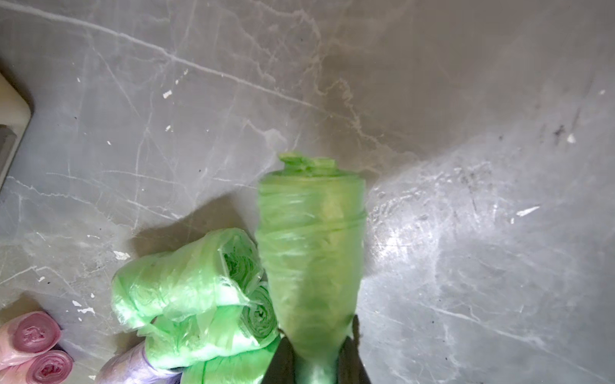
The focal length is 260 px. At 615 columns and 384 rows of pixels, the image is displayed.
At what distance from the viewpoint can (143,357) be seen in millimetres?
200

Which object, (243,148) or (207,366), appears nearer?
(243,148)

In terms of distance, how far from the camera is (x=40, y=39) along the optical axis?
0.512 ft

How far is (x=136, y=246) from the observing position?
0.199 meters

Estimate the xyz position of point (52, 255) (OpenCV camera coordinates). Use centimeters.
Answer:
(-23.1, 5.4, 23.5)

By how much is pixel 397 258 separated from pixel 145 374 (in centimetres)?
21.5

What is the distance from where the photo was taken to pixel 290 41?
12.0cm

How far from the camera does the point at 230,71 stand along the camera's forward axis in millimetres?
132

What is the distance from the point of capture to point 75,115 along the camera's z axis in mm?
169

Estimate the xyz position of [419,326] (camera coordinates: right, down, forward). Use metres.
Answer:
(0.070, 0.078, 0.156)

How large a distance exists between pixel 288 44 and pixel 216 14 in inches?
1.47

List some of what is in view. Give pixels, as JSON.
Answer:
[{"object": "held green roll", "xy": [311, 243]}]

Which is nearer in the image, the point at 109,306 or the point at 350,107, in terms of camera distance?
the point at 350,107

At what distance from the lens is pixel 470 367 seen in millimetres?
157

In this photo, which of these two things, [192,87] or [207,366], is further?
[207,366]

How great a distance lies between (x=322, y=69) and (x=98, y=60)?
0.130 meters

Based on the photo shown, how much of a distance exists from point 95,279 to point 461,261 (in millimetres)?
291

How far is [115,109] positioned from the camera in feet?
0.522
